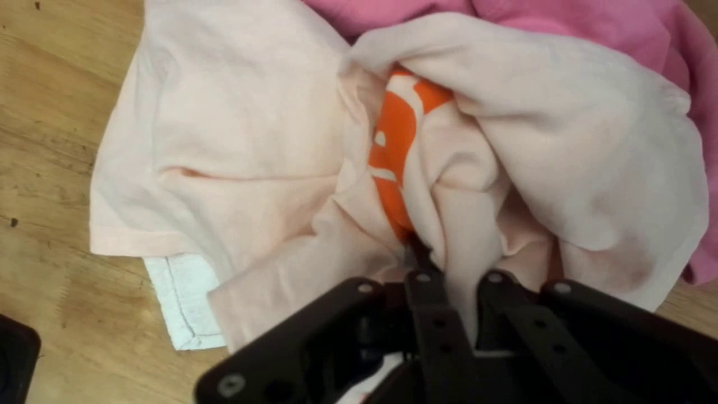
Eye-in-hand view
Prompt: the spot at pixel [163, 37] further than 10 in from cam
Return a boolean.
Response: false

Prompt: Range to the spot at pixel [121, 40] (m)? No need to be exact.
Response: approx. 0.26 m

